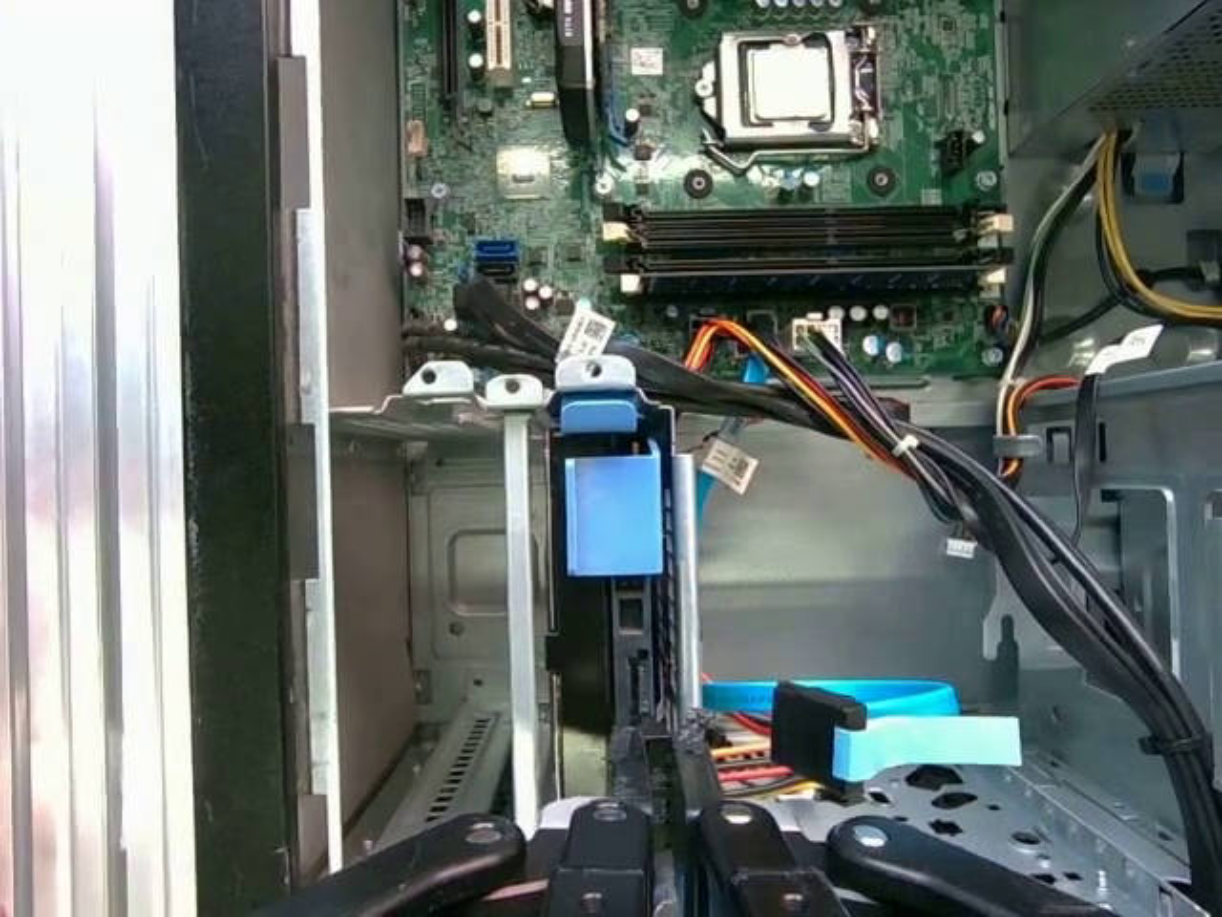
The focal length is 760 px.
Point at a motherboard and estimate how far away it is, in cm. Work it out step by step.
Position in the image: (778, 167)
Opposite edges: (403, 191), (1001, 191)
Size in pixels = 1001 − 403 = 598 px
True size ≈ 24.5 cm
Depth = focal length × true size ÷ size in pixels = 760 × 24.5 ÷ 598 = 31.1 cm
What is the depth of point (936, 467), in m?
0.251
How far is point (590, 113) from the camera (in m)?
0.261
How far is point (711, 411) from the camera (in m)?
0.255
